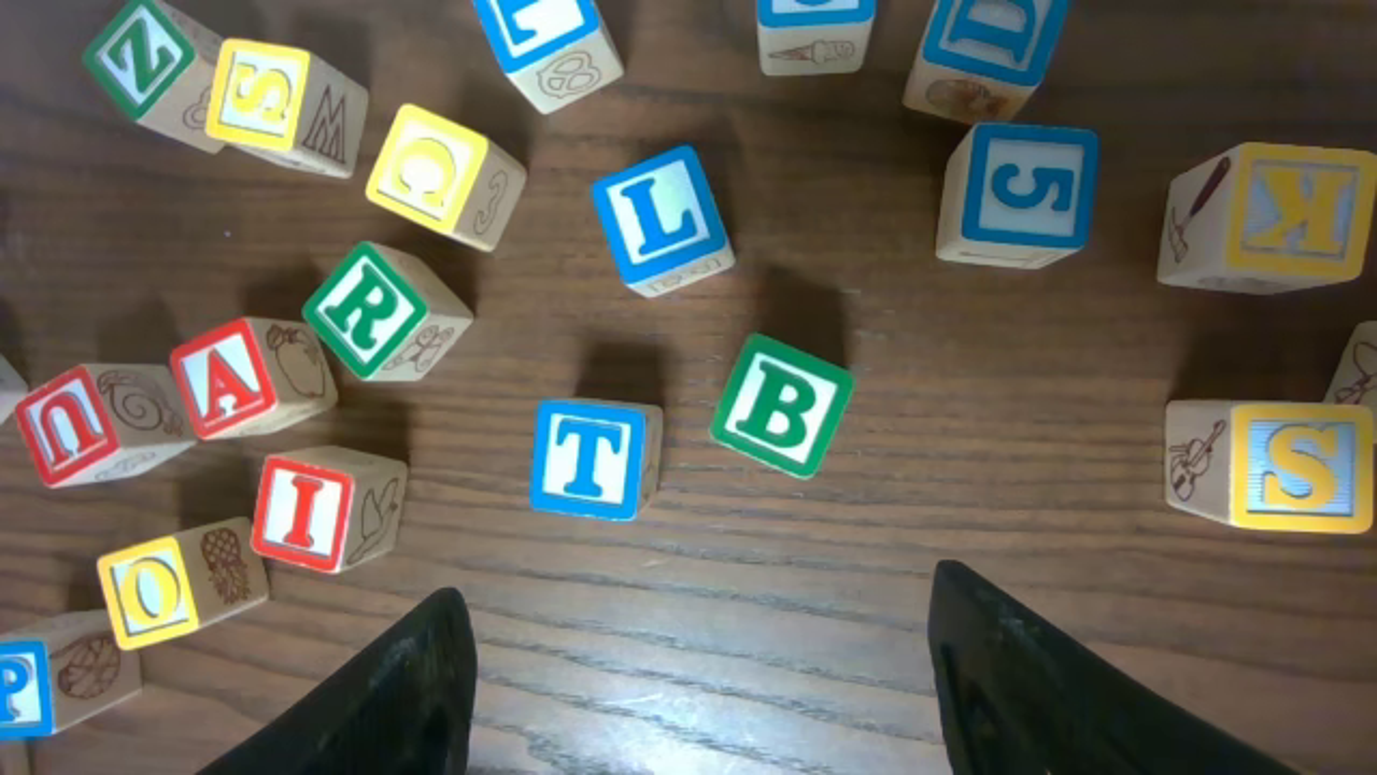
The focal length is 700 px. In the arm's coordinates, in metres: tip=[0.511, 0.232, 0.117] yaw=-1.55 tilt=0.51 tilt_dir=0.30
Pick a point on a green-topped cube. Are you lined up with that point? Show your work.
Green-topped cube: pixel (384, 313)
Spot straight below the gripper: (742, 523)
Gap right in the picture ≈ -0.100 m
Gap up in the picture ≈ 0.060 m
Picture right, in the arm's axes = (cos(yaw), sin(yaw)) = (cos(-1.55), sin(-1.55)) = (0.021, -1.000)
Picture up, in the arm's axes = (-sin(yaw), cos(yaw)) = (1.000, 0.021)
Move = gap right * picture right + gap up * picture up = -0.100 * (0.021, -1.000) + 0.060 * (1.000, 0.021) = (0.058, 0.101) m
Goal = tip + move = (0.511, 0.232) + (0.058, 0.101) = (0.569, 0.333) m
Distance to move = sqrt(0.058^2 + 0.101^2) = 0.116 m
Lined up (within 0.02 m)? 0.116 >= 0.02, so no
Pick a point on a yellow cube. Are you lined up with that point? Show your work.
Yellow cube: pixel (446, 181)
Spot straight below the gripper: (742, 523)
Gap right in the picture ≈ -0.081 m
Gap up in the picture ≈ 0.097 m
Picture right, in the arm's axes = (cos(yaw), sin(yaw)) = (cos(-1.55), sin(-1.55)) = (0.021, -1.000)
Picture up, in the arm's axes = (-sin(yaw), cos(yaw)) = (1.000, 0.021)
Move = gap right * picture right + gap up * picture up = -0.081 * (0.021, -1.000) + 0.097 * (1.000, 0.021) = (0.095, 0.083) m
Goal = tip + move = (0.511, 0.232) + (0.095, 0.083) = (0.606, 0.315) m
Distance to move = sqrt(0.095^2 + 0.083^2) = 0.126 m
Lined up (within 0.02 m)? 0.126 >= 0.02, so no
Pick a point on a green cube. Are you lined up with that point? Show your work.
Green cube: pixel (786, 399)
Spot straight below the gripper: (742, 523)
Gap right in the picture ≈ 0.014 m
Gap up in the picture ≈ 0.037 m
Picture right, in the arm's axes = (cos(yaw), sin(yaw)) = (cos(-1.55), sin(-1.55)) = (0.021, -1.000)
Picture up, in the arm's axes = (-sin(yaw), cos(yaw)) = (1.000, 0.021)
Move = gap right * picture right + gap up * picture up = 0.014 * (0.021, -1.000) + 0.037 * (1.000, 0.021) = (0.037, -0.013) m
Goal = tip + move = (0.511, 0.232) + (0.037, -0.013) = (0.548, 0.219) m
Distance to move = sqrt(0.037^2 + (-0.013)^2) = 0.039 m
Lined up (within 0.02 m)? 0.039 >= 0.02, so no
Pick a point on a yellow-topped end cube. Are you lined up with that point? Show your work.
Yellow-topped end cube: pixel (145, 582)
Spot straight below the gripper: (742, 523)
Gap right in the picture ≈ -0.178 m
Gap up in the picture ≈ -0.020 m
Picture right, in the arm's axes = (cos(yaw), sin(yaw)) = (cos(-1.55), sin(-1.55)) = (0.021, -1.000)
Picture up, in the arm's axes = (-sin(yaw), cos(yaw)) = (1.000, 0.021)
Move = gap right * picture right + gap up * picture up = -0.178 * (0.021, -1.000) + (-0.020) * (1.000, 0.021) = (-0.024, 0.178) m
Goal = tip + move = (0.511, 0.232) + (-0.024, 0.178) = (0.487, 0.410) m
Distance to move = sqrt((-0.024)^2 + 0.178^2) = 0.180 m
Lined up (within 0.02 m)? 0.180 >= 0.02, so no
